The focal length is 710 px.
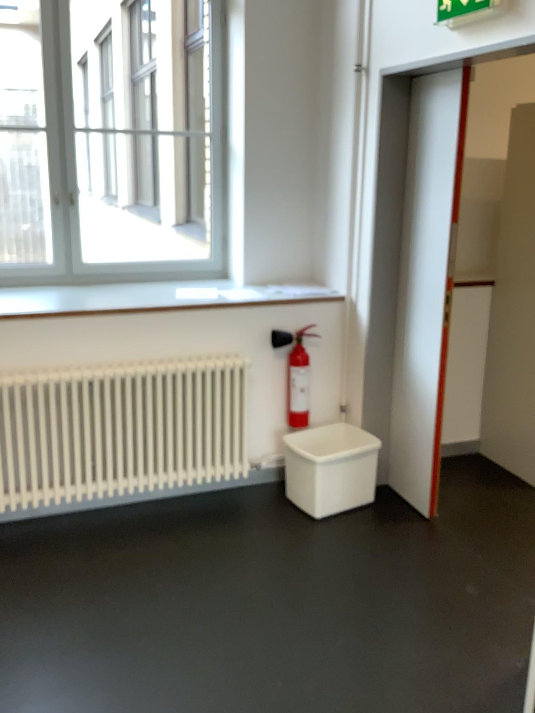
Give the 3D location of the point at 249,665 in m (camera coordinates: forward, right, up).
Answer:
(2.37, -0.06, -1.01)

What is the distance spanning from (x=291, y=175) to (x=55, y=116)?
1251mm

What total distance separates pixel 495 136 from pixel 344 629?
279 centimetres

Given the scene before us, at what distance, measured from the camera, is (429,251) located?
10.1 feet

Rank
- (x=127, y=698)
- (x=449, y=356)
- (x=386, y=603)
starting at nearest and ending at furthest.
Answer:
1. (x=127, y=698)
2. (x=386, y=603)
3. (x=449, y=356)

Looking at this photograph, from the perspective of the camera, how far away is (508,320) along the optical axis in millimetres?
3790

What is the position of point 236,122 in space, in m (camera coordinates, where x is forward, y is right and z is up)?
(3.70, -0.17, 1.23)

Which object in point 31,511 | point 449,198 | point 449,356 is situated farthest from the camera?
point 449,356

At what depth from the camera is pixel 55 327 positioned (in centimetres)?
316

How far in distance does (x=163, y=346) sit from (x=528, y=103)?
2347 millimetres

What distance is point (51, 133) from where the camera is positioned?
3.57 metres

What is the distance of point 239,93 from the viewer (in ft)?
12.0

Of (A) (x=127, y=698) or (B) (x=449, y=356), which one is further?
(B) (x=449, y=356)

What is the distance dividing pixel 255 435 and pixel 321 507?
0.46 meters

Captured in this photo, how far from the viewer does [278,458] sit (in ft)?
11.7

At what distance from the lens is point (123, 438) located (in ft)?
10.6

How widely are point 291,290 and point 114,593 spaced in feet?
5.55

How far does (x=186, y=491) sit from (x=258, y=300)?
0.97 m

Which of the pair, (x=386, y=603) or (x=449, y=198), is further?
(x=449, y=198)

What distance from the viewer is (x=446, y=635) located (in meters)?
2.52

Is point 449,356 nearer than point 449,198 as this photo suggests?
No

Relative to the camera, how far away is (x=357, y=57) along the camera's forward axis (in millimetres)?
3304

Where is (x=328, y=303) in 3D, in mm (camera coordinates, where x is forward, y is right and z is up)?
(3561, 303, 264)
